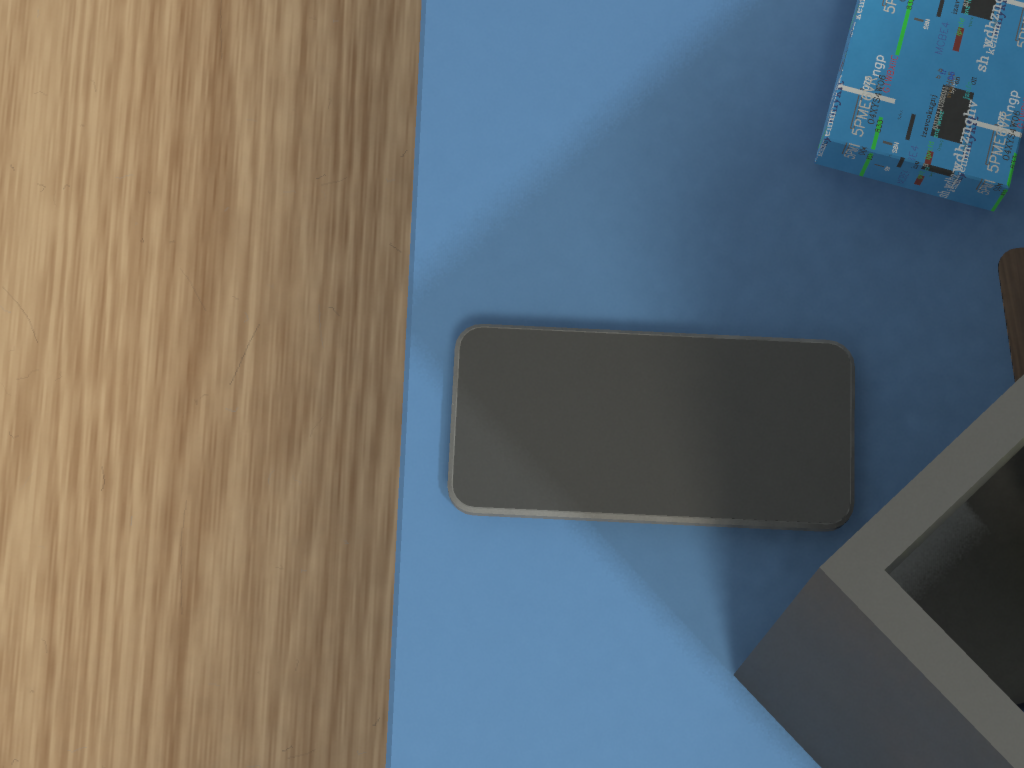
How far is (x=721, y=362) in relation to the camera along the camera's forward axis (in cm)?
86.8

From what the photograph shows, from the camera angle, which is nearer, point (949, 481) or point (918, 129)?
point (949, 481)

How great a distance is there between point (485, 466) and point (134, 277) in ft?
2.444

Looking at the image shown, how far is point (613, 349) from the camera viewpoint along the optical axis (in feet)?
2.851

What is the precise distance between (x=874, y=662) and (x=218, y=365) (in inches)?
36.73

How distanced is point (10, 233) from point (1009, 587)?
90.4 cm

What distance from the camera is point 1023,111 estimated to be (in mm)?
876

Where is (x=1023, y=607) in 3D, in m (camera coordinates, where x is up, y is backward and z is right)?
(-0.084, -0.849, 0.192)

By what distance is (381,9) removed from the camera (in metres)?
1.605

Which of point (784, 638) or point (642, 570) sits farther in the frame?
point (642, 570)

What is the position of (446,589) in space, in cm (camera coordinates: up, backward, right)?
(-7.8, -85.2, -2.5)

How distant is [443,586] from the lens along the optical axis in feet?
2.796

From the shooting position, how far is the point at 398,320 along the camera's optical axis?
1.545 m

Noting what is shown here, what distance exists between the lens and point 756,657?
31.00 inches

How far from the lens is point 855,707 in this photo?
72.0 centimetres

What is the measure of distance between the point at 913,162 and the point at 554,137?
142 mm

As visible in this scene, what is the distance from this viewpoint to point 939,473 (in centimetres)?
63.9

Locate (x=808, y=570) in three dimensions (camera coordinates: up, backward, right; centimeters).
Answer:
(-7.1, -85.6, 11.2)

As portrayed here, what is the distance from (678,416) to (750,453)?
31 mm

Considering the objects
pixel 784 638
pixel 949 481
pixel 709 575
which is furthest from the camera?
pixel 709 575

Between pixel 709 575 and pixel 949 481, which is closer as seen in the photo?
pixel 949 481

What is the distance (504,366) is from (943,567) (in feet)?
0.600

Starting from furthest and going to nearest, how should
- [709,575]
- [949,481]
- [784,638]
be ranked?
[709,575] > [784,638] > [949,481]
